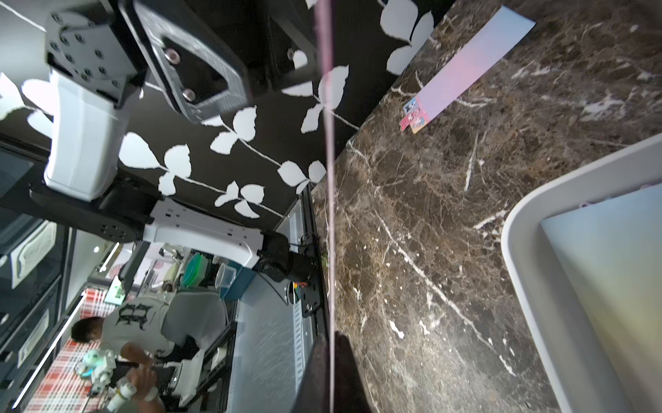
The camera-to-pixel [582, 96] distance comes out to 10.0 inches.
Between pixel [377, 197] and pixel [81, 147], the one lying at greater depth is pixel [377, 197].
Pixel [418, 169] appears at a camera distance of 16.1 inches.
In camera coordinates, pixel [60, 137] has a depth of 9.3 inches.
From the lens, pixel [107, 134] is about 9.4 inches away.
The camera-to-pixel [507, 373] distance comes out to 8.8 inches.
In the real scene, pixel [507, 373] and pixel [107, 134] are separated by 18.0 inches, point to point.
